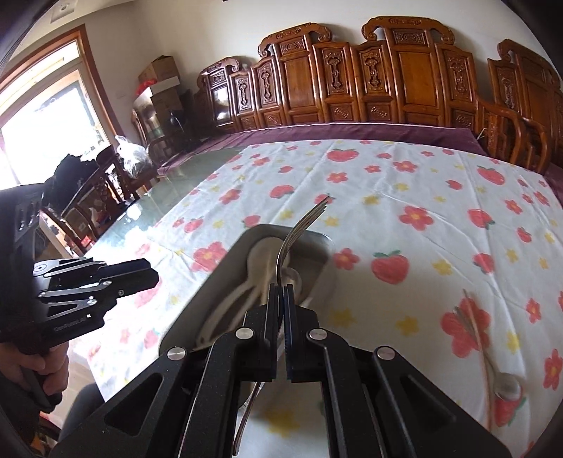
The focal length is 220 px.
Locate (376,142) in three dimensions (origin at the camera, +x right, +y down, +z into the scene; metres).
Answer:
(0.263, -0.261, 0.509)

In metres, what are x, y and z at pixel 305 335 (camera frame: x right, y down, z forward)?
(0.010, 0.039, 0.081)

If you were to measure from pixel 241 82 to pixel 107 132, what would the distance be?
1.44 metres

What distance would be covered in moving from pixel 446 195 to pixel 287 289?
1.172 feet

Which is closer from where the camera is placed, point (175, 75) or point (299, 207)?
point (299, 207)

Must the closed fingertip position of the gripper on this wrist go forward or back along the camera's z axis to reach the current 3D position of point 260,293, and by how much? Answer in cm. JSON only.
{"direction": "forward", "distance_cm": 12.7}

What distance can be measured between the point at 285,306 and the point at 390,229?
24.3 cm

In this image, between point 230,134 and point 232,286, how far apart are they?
1.56 m

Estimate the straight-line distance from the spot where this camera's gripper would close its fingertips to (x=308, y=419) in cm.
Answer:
13.3

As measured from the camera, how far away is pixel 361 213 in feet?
1.06

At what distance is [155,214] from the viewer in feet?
1.86

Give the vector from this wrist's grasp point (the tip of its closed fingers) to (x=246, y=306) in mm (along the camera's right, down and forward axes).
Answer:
(-41, 45, 117)

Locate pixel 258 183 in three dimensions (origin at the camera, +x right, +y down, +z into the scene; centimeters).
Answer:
(-5.1, -12.7, 49.4)

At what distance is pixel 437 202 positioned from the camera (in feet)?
0.95

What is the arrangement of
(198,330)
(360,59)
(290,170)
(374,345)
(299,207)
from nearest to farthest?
(374,345), (198,330), (299,207), (290,170), (360,59)

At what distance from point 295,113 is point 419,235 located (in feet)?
4.05

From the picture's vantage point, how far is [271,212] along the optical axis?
391 mm

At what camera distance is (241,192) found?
0.48 meters

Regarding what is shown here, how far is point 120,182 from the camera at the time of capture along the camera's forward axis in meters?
1.19

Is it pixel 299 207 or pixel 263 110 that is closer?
pixel 299 207

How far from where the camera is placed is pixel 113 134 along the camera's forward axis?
1471 mm

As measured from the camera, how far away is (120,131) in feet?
4.87

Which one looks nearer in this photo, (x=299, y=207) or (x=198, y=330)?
(x=198, y=330)

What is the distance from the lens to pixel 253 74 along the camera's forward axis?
1191 millimetres

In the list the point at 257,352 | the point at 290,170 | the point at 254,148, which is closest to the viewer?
the point at 257,352

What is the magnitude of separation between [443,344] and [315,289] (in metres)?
0.15

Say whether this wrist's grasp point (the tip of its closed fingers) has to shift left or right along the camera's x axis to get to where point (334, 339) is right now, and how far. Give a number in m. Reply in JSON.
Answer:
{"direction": "right", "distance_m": 0.020}
